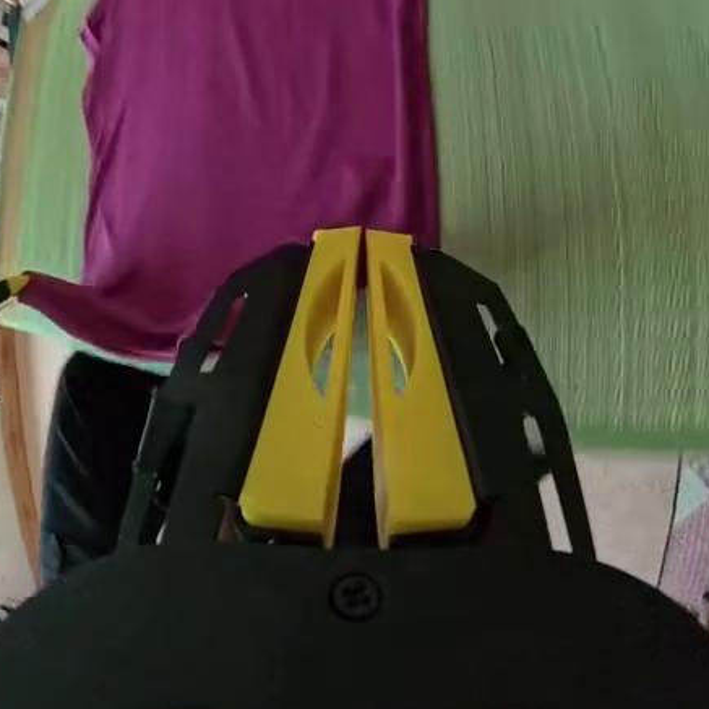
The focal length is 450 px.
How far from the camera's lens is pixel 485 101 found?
234mm

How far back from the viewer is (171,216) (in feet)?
1.389

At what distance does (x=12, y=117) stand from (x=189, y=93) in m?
0.911

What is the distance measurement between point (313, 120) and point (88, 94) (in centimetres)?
48.4

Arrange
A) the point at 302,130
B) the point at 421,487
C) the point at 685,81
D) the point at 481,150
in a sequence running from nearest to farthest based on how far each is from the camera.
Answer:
the point at 421,487 → the point at 685,81 → the point at 481,150 → the point at 302,130

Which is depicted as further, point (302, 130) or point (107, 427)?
point (107, 427)

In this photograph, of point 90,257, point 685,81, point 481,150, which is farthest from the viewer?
point 90,257

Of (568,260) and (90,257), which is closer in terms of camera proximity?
(568,260)

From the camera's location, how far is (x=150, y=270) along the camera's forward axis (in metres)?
0.446

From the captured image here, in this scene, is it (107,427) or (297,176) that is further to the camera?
(107,427)

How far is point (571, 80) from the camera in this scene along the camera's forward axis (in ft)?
0.667

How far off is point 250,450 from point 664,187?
231 millimetres

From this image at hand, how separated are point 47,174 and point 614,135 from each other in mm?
885

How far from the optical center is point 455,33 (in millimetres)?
236

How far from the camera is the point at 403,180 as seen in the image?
0.864 feet

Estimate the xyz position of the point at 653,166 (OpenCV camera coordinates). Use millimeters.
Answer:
(156, -89, 191)

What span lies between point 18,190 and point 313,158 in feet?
2.957

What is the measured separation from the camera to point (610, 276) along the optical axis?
0.214 meters

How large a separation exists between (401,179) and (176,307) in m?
0.261

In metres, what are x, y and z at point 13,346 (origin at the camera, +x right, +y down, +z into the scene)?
(-2.544, 0.070, 2.905)

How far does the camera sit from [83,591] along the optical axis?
0.165ft

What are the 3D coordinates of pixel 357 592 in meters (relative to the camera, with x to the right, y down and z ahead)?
(0.000, 0.030, 0.055)

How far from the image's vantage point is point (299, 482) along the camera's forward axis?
0.070m
